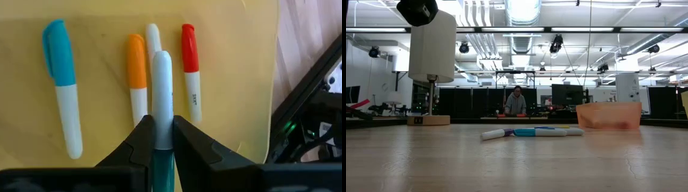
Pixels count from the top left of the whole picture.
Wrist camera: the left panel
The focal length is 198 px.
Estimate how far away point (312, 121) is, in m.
0.24
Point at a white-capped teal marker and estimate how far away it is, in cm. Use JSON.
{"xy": [161, 100], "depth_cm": 10.0}
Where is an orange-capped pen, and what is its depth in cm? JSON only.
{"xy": [135, 76], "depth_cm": 14.0}
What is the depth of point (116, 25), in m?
0.14
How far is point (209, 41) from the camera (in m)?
0.18
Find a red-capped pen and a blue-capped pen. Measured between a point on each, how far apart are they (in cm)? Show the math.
Red-capped pen: at (190, 71), depth ≈ 16.4 cm
Blue-capped pen: at (63, 85), depth ≈ 12.0 cm
Difference in the image plane ≈ 8.8 cm
Depth difference = 16.4 − 12.0 = 4.4 cm
Distance = √(difference in the image plane² + depth difference²) = √(8.8² + 4.4²) = 9.8 cm
